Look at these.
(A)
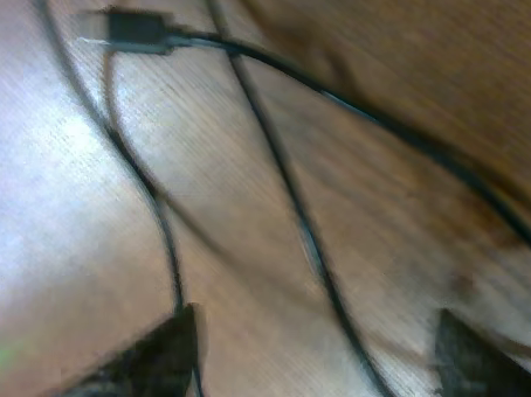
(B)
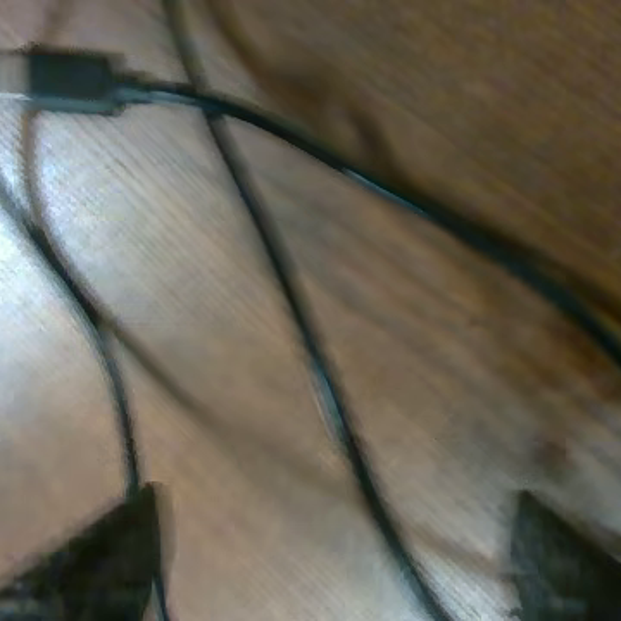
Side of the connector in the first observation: left.
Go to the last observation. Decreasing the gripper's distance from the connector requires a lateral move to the left.
